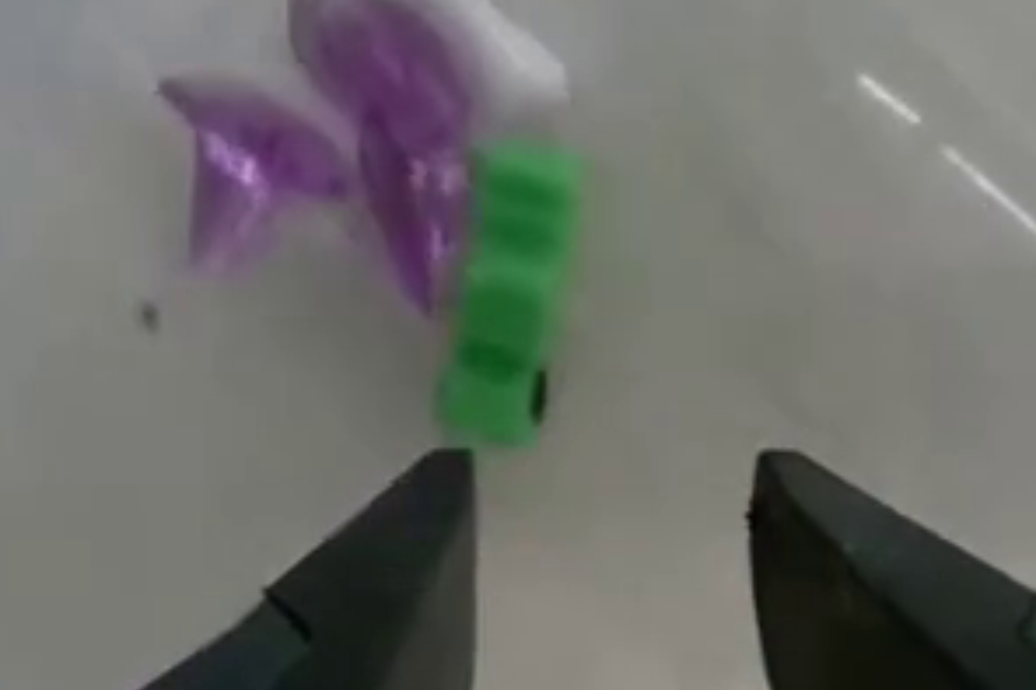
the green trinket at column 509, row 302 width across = 1.2 cm
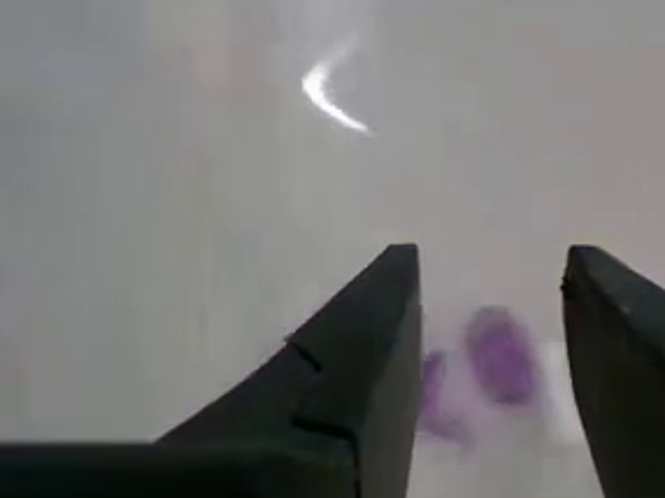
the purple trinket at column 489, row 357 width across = 1.5 cm
